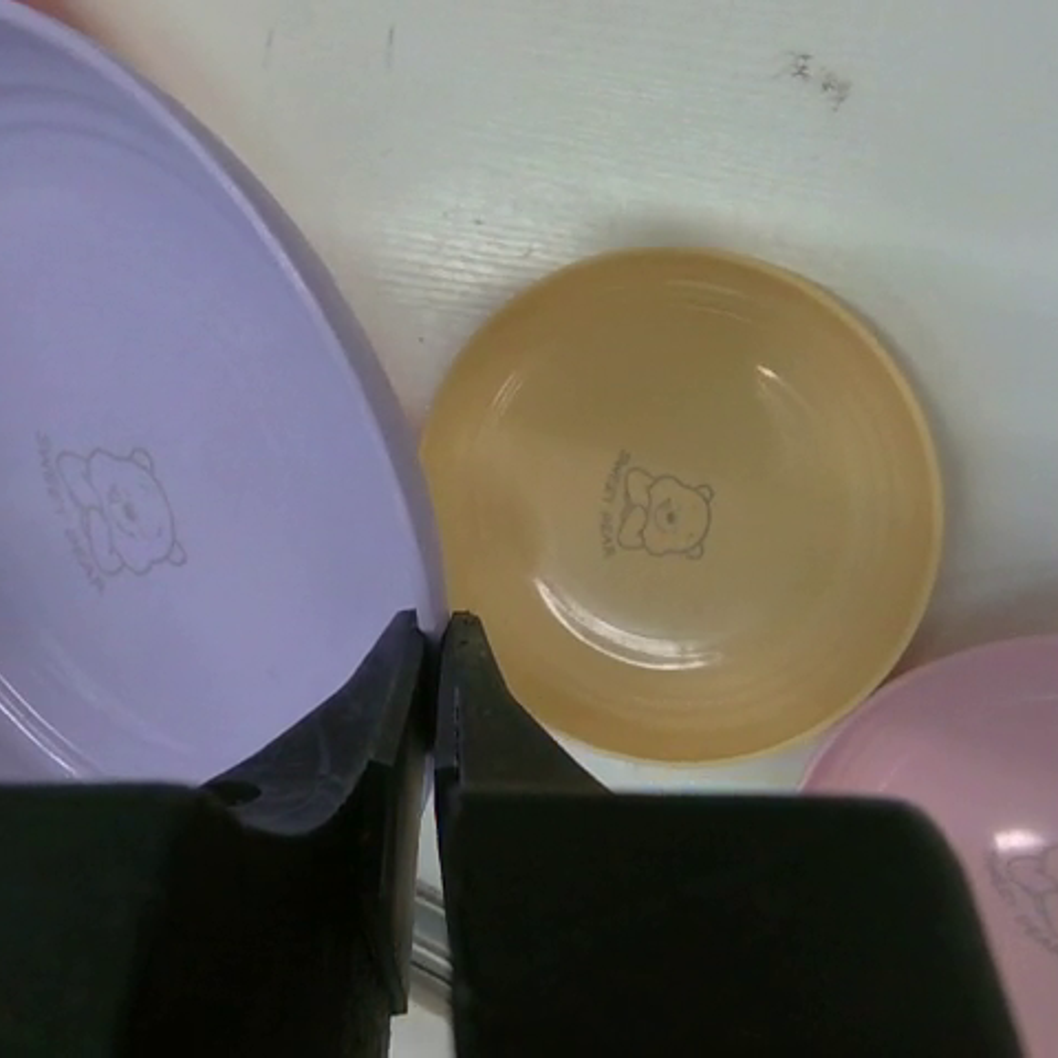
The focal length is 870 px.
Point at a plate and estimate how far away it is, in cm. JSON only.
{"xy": [679, 461], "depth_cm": 34.2}
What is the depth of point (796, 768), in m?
0.345
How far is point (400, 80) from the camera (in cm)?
36.5
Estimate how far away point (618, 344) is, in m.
0.344
